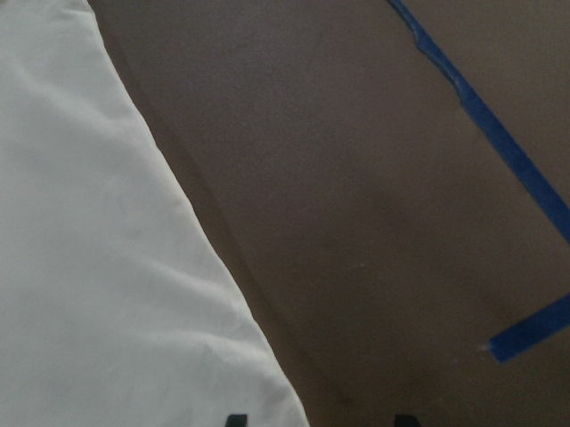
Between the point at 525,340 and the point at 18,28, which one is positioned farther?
the point at 18,28

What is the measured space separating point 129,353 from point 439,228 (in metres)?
0.148

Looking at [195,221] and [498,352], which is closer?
[498,352]

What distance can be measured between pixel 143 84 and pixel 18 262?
0.113m

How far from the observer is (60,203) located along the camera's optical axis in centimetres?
20.6

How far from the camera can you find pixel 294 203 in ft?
0.646

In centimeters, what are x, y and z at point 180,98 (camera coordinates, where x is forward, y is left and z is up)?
(22.3, 5.7, 6.2)

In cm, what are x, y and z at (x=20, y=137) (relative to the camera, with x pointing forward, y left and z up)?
(22.2, 14.4, 4.0)

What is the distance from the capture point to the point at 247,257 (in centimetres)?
19.2

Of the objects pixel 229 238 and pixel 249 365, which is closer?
pixel 249 365

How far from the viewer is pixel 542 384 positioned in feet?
0.532

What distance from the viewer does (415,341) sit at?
6.77 inches

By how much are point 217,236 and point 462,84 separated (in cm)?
14.4

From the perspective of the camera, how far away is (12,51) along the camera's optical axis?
0.244m

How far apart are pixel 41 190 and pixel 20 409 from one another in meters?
0.103

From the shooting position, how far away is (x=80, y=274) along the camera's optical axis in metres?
0.194

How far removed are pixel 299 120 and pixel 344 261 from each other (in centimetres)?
7.6

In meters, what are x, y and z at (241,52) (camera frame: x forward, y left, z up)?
(0.228, 0.025, 0.089)

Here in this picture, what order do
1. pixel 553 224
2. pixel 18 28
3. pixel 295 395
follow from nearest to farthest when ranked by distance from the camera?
pixel 295 395
pixel 553 224
pixel 18 28

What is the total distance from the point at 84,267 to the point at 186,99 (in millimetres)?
101

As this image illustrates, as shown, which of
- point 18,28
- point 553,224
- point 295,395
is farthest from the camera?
point 18,28

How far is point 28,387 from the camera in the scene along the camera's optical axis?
181mm

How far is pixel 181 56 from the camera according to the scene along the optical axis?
0.761ft
